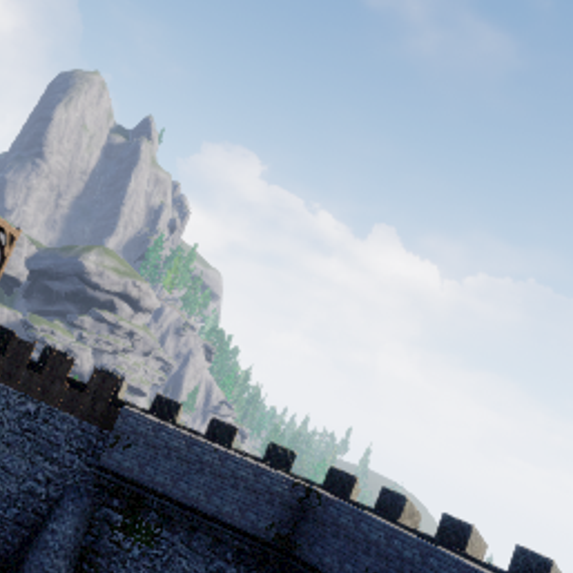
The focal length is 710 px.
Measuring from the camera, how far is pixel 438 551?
23.9 metres

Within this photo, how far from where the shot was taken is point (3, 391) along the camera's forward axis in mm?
28951

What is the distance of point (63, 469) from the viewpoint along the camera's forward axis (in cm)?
2843

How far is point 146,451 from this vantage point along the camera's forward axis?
28235mm

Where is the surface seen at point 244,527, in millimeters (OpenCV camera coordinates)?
(-1901, 9419, 27788)

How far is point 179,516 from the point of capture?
2824cm

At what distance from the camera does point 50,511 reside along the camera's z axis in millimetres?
27970

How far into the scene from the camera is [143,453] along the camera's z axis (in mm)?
28203

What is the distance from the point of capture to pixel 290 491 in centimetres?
2810

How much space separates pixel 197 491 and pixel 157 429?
9.60ft

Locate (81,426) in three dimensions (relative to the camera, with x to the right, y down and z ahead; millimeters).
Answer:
(-8779, 5922, 28788)

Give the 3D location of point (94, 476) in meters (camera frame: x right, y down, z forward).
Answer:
(-8.10, 7.86, 28.42)

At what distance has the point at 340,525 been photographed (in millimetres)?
26610
